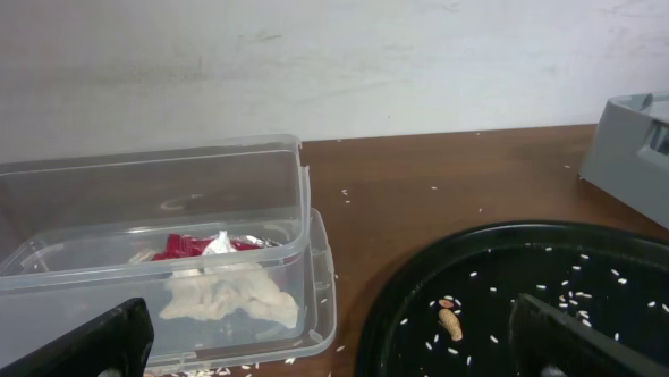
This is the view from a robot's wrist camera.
**Checking: how far is the surface at (6, 268) from the surface at (56, 317)? Answer in a sentence.**
They're about 20.4cm apart.

**Relative to the camera, is the surface at (189, 217) farther off than the surface at (56, 317)? Write 1 for yes and 0 for no.**
1

**The surface at (574, 75) — depth? Tell me briefly.**
60.8cm from the camera.

